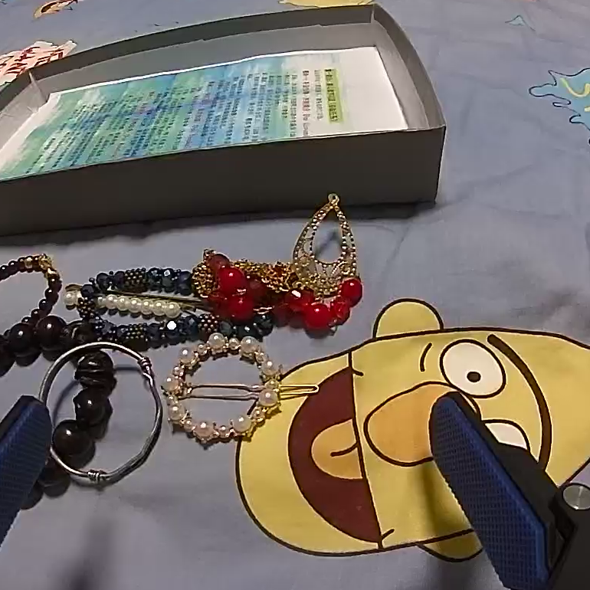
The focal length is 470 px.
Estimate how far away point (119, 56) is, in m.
0.34
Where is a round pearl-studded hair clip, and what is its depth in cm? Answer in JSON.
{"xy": [264, 396], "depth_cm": 15.2}
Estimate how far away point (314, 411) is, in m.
0.14
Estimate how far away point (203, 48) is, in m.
0.33
